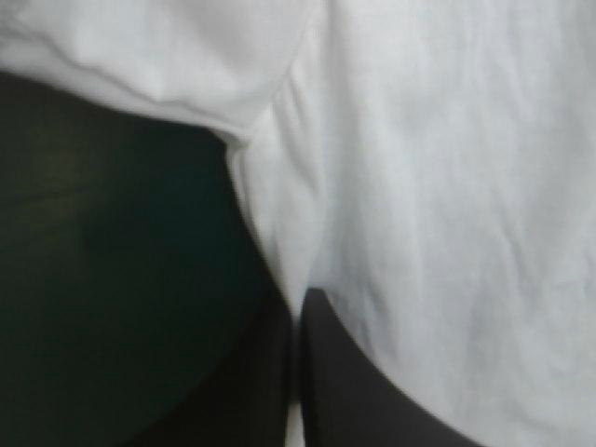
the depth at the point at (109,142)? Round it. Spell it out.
Ten centimetres
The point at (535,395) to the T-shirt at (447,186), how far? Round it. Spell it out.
Seven centimetres
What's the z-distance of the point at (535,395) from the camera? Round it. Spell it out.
Thirteen centimetres
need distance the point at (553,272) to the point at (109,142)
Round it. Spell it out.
Eleven centimetres
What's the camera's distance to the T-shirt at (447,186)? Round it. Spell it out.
Eleven centimetres
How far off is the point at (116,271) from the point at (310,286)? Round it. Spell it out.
Five centimetres
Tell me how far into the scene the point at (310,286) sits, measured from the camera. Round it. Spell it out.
Eleven centimetres
